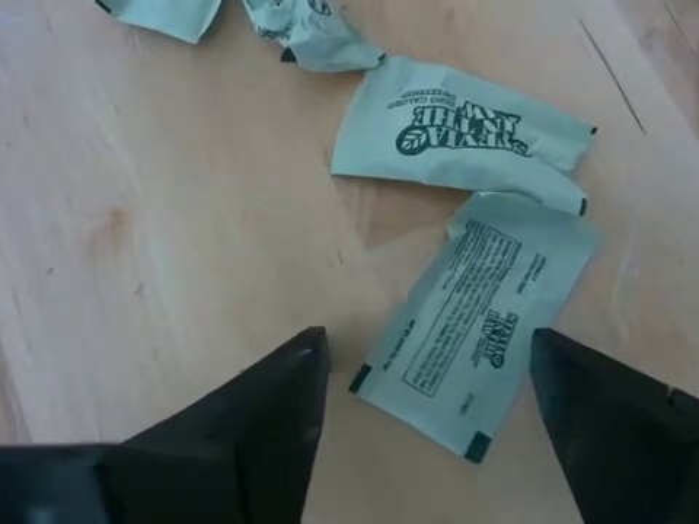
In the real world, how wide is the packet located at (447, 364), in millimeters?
~29mm
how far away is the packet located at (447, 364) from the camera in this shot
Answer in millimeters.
~106mm
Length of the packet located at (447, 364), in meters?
~0.058m
